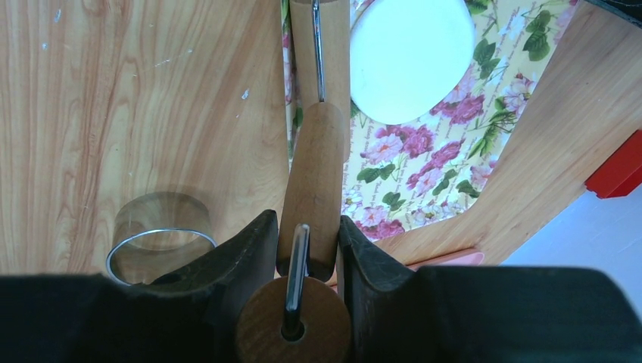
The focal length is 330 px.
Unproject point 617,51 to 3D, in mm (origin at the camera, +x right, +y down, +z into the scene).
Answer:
(281, -120, 302)

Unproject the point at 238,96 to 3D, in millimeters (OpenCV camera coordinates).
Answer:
(-49, -51, 201)

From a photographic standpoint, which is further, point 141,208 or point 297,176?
point 141,208

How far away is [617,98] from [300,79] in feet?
1.260

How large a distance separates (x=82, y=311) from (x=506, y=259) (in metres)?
0.691

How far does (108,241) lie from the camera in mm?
240

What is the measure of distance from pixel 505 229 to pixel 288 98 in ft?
1.469

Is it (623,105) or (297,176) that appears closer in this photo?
(297,176)

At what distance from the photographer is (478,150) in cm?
32.6

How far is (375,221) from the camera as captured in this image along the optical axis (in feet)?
1.129

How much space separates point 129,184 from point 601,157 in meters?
0.570

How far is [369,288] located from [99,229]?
23.3cm

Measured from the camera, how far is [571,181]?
466 millimetres

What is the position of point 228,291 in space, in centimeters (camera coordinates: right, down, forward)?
(-2.1, 2.6, 7.6)

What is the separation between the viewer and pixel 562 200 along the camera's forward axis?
49.8 centimetres

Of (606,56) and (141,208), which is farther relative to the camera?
(606,56)

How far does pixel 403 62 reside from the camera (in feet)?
0.720

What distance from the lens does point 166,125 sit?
0.645 ft

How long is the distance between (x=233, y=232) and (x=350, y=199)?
11.0 cm

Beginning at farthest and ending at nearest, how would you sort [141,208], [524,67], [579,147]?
[579,147], [524,67], [141,208]

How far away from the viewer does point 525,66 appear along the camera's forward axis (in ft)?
0.867

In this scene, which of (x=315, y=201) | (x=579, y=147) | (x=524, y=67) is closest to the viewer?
(x=315, y=201)

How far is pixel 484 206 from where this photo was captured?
1.373 feet
